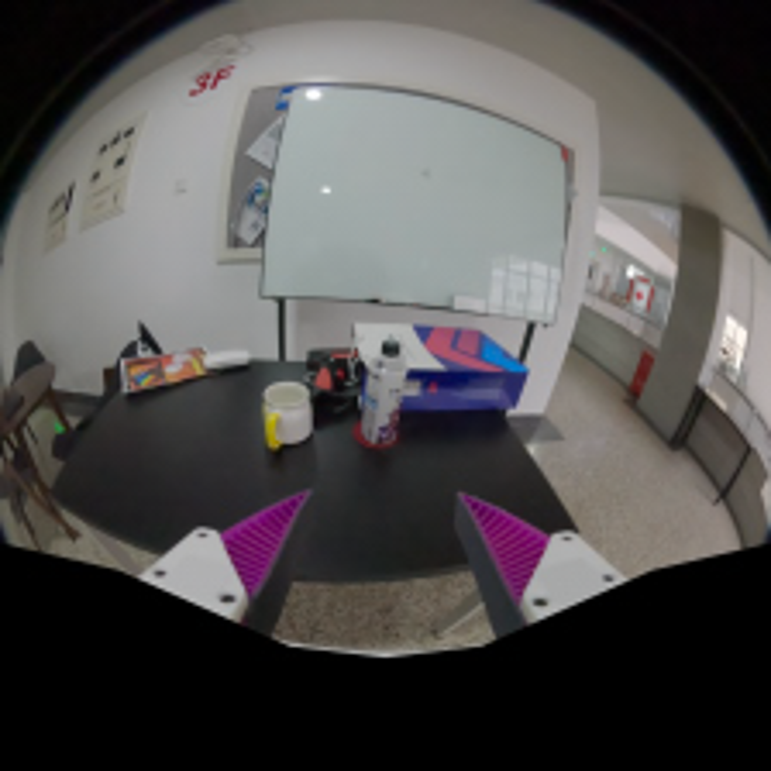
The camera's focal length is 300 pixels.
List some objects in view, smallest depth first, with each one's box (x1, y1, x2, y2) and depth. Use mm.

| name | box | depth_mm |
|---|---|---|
| white cylindrical object | [361, 341, 406, 444] | 478 |
| white mug | [262, 382, 313, 451] | 484 |
| blue cardboard box | [355, 324, 530, 410] | 665 |
| black red device | [306, 348, 361, 410] | 691 |
| whiteboard | [262, 86, 571, 324] | 903 |

